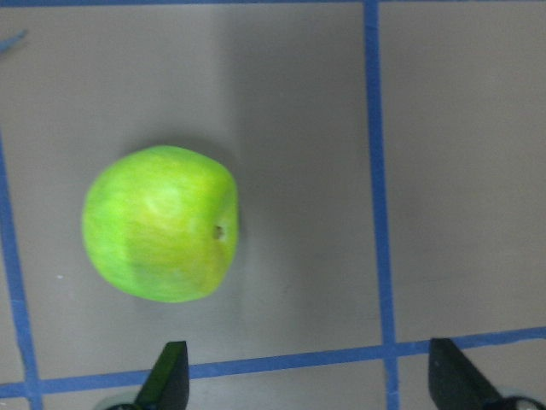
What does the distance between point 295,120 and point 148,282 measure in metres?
0.133

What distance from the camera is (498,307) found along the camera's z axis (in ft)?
0.933

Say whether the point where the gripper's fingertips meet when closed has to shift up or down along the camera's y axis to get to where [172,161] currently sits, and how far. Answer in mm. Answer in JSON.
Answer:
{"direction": "up", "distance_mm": 81}

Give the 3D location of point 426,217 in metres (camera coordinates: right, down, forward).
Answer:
(0.103, 0.007, 0.271)

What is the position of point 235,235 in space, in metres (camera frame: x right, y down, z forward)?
(-0.024, 0.017, 0.236)

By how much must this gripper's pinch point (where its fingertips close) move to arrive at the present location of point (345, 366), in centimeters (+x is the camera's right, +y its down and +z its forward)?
(3.7, 5.4, 11.6)

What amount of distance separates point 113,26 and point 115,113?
2.00 inches

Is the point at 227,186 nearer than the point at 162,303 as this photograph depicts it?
Yes

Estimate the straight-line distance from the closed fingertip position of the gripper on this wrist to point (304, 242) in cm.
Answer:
10.9

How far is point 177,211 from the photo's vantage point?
195 mm

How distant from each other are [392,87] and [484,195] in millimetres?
98

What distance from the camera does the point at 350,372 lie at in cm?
27.7

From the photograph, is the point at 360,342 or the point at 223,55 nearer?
the point at 223,55

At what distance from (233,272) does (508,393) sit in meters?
0.226

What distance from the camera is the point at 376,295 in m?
0.273

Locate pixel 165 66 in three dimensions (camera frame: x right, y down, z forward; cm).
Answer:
(-6.7, -8.6, 24.2)

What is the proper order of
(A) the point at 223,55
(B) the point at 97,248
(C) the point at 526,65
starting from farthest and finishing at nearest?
1. (C) the point at 526,65
2. (A) the point at 223,55
3. (B) the point at 97,248

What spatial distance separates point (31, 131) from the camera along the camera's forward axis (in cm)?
23.8

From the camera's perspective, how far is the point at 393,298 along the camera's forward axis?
27.5 centimetres

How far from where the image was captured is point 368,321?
0.274 meters

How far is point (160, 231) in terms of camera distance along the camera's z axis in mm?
195

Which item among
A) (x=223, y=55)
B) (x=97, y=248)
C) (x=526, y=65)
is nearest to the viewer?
(x=97, y=248)

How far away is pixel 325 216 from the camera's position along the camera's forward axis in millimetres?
263

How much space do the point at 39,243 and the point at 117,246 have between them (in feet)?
0.268

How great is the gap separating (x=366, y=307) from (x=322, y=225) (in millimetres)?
65

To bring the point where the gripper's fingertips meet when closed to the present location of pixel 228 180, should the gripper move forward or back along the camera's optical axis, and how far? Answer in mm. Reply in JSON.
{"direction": "forward", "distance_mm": 59}

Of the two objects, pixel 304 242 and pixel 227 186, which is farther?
pixel 304 242
